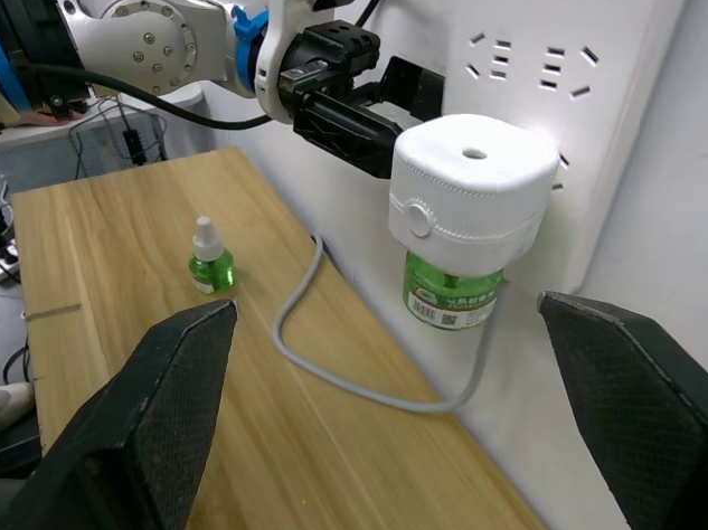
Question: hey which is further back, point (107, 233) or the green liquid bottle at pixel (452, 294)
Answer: point (107, 233)

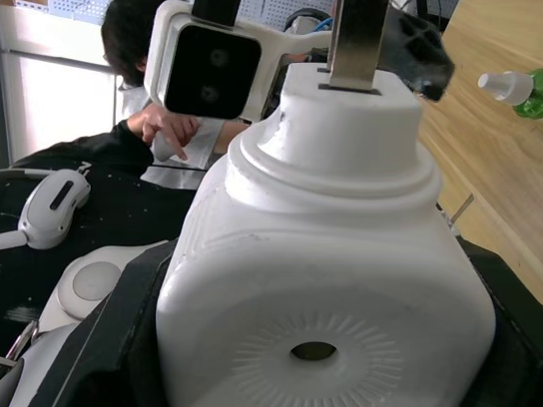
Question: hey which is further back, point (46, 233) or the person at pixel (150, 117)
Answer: the person at pixel (150, 117)

